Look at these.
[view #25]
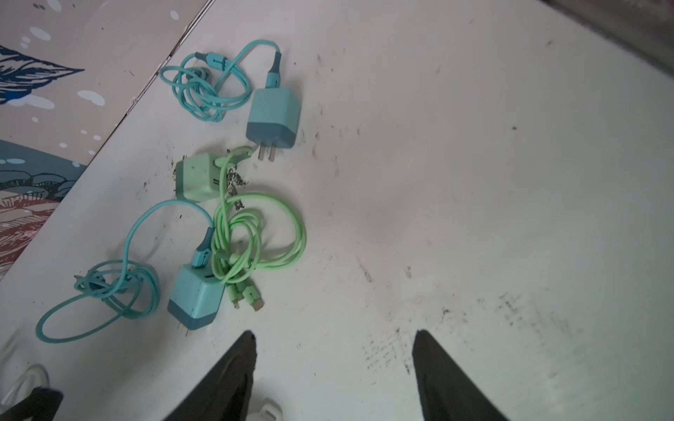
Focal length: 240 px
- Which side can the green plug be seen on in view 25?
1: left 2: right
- 1: left
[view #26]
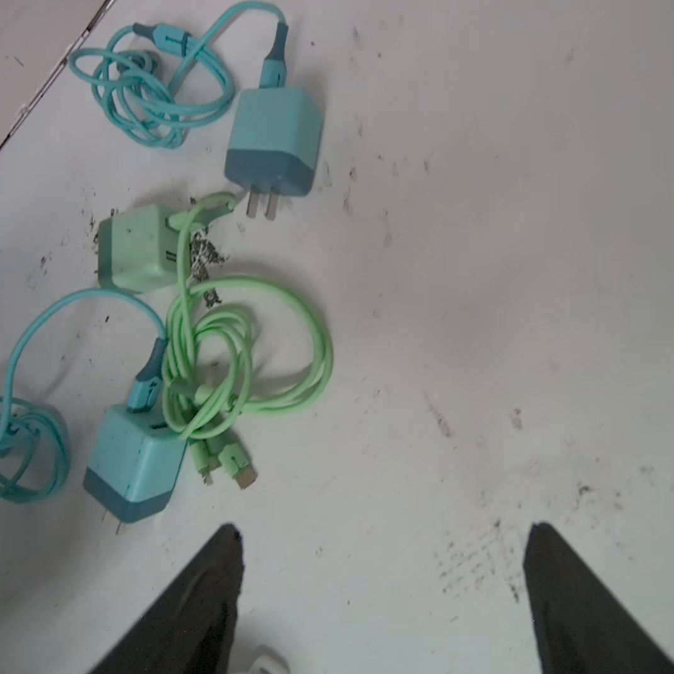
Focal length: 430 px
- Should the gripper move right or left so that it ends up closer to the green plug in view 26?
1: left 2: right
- 1: left
